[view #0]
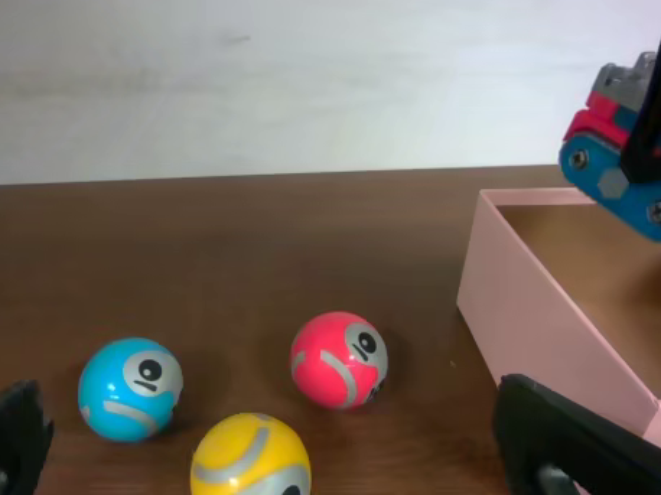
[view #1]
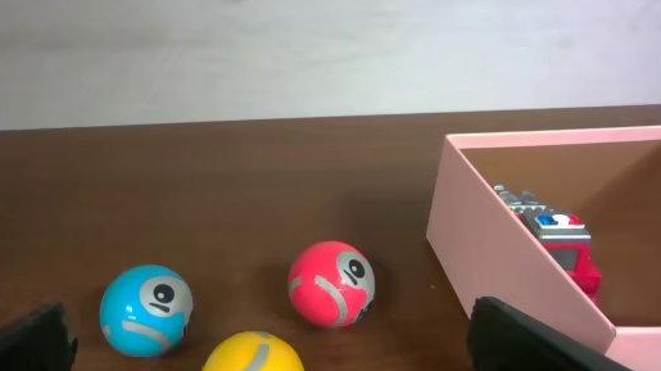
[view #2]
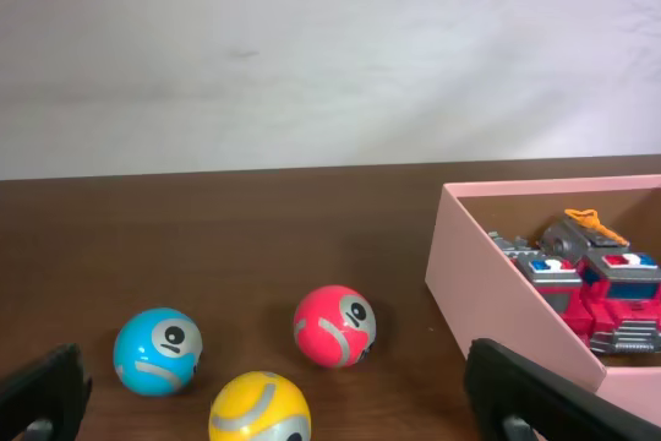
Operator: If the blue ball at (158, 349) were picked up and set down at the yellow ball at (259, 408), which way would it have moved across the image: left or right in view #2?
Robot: right
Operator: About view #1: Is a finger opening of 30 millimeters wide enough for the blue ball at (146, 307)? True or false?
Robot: false
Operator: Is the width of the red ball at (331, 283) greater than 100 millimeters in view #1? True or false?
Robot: false
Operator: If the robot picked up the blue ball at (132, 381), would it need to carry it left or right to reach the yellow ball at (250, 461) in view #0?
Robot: right
